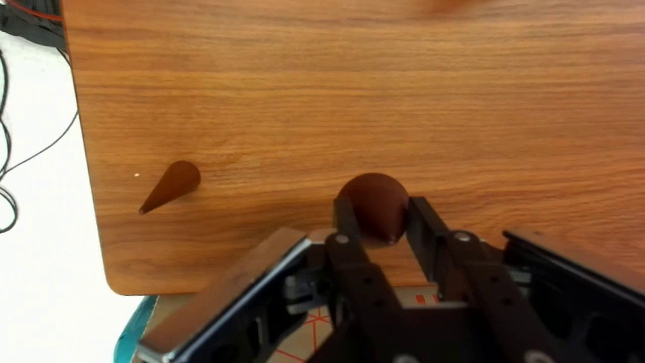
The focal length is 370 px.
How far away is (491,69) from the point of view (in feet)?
0.826

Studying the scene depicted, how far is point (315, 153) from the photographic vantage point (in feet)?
0.861

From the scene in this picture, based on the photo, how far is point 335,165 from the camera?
26.5 centimetres

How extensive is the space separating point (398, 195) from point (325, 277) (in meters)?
0.069

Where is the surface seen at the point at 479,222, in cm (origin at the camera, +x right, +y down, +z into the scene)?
(11.8, 3.0, 28.0)

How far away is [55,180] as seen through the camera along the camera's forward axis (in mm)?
1006

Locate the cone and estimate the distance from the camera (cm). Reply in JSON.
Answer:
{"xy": [374, 198], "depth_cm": 17.1}

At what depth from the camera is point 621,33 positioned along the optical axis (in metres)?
0.248

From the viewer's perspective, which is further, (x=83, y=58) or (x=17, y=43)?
(x=17, y=43)

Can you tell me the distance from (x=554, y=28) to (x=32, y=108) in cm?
115.5

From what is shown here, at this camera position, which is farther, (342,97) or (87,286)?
(87,286)

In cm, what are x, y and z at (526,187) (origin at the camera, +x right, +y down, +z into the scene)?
(15.1, 0.3, 27.4)

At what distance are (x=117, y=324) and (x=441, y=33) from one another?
123.3cm

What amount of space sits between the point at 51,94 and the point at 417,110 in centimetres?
104.2

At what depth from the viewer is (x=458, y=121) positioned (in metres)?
0.260

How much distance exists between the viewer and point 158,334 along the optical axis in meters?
0.085

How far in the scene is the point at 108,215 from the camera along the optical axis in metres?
0.268

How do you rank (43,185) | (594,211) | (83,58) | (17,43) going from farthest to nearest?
1. (43,185)
2. (17,43)
3. (594,211)
4. (83,58)
